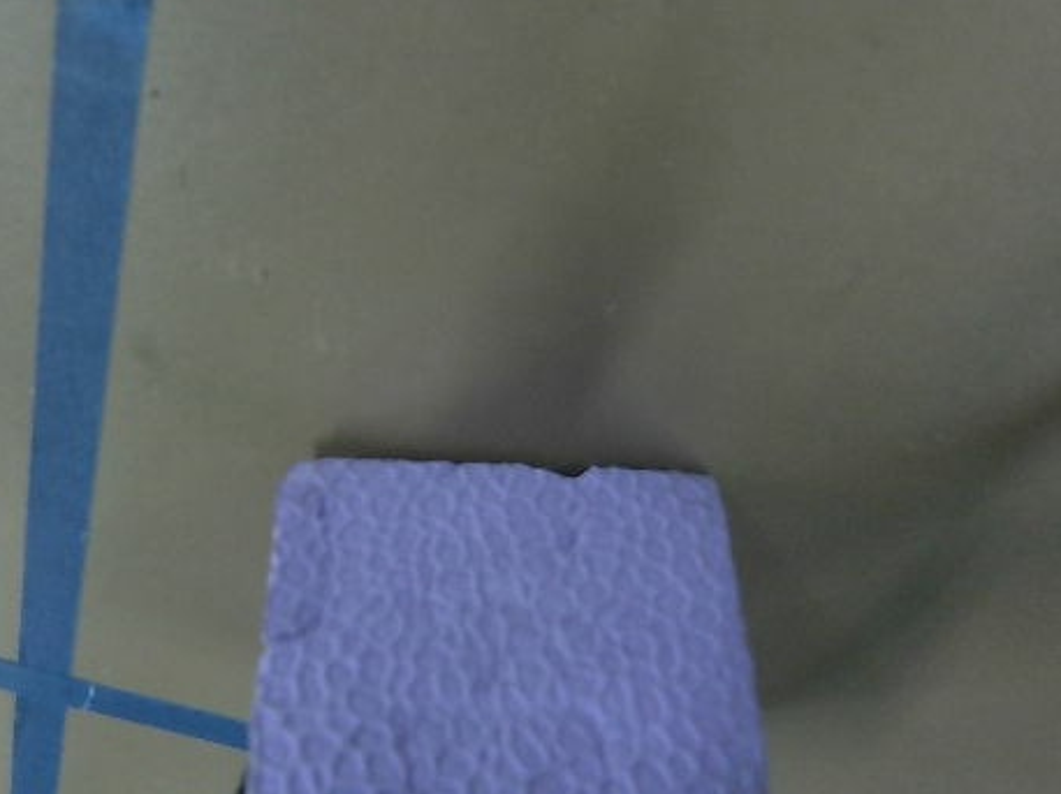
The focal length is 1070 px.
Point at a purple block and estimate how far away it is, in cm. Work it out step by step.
Pixel: (508, 674)
Edge pixels: (260, 669), (751, 685)
Size in the image = √((751 − 260)² + (685 − 669)²) = 491 px
Physical size ≈ 5.9 cm
Distance = focal length × physical size / size in the image = 1070 × 5.9 / 491 = 12.9 cm
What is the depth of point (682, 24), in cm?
12.5
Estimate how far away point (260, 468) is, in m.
0.182
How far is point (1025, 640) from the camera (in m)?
0.185
